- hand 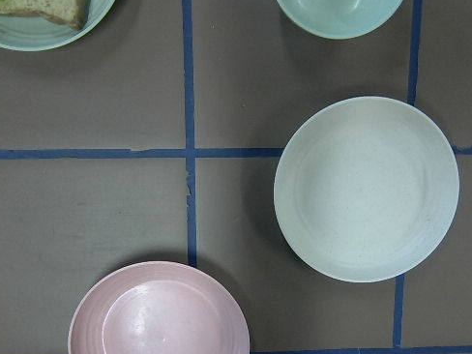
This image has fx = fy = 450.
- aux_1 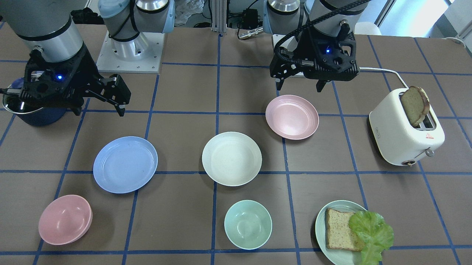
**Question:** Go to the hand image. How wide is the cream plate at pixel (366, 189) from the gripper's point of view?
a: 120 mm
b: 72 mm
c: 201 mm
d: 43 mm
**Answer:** c

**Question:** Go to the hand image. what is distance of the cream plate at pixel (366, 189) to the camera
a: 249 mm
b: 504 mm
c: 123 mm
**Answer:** b

